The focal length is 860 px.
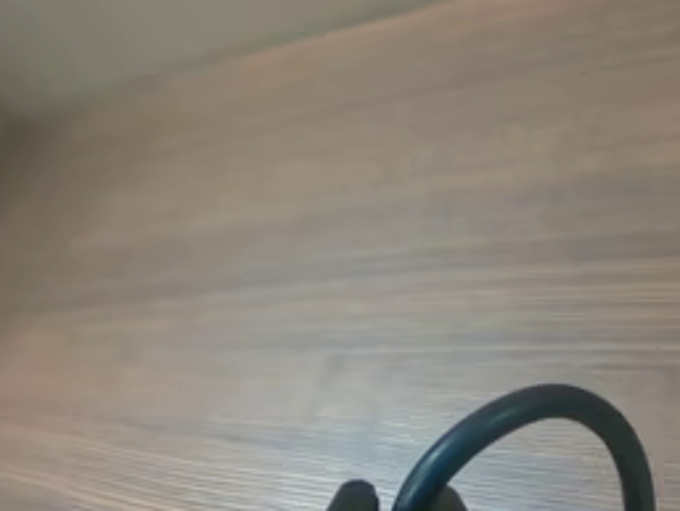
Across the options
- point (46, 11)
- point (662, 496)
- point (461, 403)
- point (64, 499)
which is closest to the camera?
point (662, 496)

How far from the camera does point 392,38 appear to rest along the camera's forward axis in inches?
23.32

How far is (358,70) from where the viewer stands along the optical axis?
59.3cm

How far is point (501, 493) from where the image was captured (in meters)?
0.320

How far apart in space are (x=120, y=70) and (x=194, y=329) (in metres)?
0.401

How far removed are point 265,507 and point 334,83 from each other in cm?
31.4

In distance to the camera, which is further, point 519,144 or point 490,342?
point 519,144

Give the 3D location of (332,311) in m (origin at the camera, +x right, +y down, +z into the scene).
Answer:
(-0.003, 0.028, 0.443)

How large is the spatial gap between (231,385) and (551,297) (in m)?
0.177

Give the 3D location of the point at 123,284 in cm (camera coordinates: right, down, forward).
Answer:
(-14.2, 1.9, 58.4)

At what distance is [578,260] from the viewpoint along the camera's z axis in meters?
0.368

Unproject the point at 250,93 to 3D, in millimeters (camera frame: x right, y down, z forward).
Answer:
(-68, -125, 665)

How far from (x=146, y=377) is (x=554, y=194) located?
25.3 cm

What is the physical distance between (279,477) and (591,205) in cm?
18.6

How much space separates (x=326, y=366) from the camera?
16.46 inches

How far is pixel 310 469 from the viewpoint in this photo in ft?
1.256

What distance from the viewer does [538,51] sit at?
0.484 metres

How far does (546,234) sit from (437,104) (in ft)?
0.493

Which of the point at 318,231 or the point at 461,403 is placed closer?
the point at 461,403

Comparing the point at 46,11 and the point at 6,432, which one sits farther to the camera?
the point at 46,11

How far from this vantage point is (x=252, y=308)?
483mm

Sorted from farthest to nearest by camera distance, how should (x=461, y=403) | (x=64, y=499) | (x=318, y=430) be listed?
(x=64, y=499)
(x=318, y=430)
(x=461, y=403)

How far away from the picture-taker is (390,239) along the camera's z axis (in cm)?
45.3
